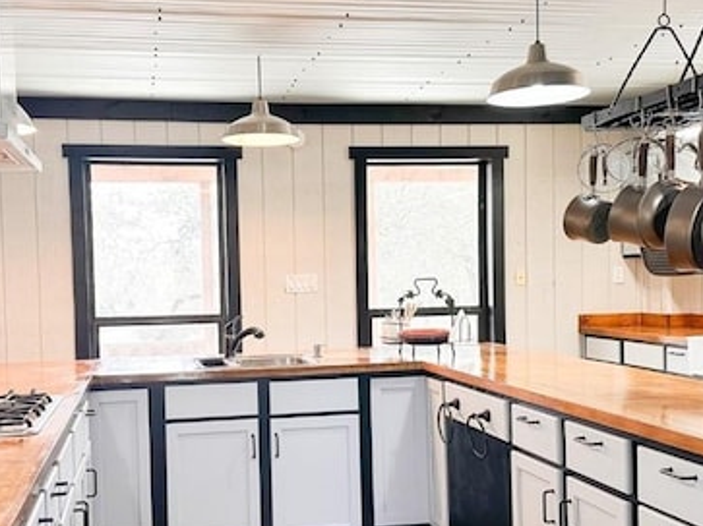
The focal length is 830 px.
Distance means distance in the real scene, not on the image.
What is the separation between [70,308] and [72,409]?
2595mm

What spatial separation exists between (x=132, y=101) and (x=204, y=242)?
96 centimetres

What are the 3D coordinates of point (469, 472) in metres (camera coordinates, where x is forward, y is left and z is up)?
(3.15, -0.45, -0.80)

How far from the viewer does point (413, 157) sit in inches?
214

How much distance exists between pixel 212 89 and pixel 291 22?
1280mm

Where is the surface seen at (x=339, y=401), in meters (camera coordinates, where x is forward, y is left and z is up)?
(3.55, 0.05, -0.60)

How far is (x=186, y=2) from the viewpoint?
3.39 metres

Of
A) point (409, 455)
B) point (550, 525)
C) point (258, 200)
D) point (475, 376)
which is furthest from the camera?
point (258, 200)

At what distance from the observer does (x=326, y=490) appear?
11.6 ft

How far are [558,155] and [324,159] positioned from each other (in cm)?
159

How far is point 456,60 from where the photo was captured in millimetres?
4462

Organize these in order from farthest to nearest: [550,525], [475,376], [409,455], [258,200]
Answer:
1. [258,200]
2. [409,455]
3. [475,376]
4. [550,525]

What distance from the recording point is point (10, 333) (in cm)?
479

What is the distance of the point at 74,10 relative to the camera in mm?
3411

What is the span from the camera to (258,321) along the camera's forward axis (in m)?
5.20

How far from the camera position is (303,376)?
350 cm

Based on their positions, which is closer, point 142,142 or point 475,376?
point 475,376

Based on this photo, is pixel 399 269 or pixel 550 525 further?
pixel 399 269

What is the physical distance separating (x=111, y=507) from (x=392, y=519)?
1203mm

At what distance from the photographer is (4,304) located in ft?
15.7

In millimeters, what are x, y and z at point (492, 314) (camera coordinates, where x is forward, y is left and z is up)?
(5580, -935, -346)

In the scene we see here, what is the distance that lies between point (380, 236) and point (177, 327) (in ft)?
4.79

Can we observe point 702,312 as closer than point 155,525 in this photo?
No
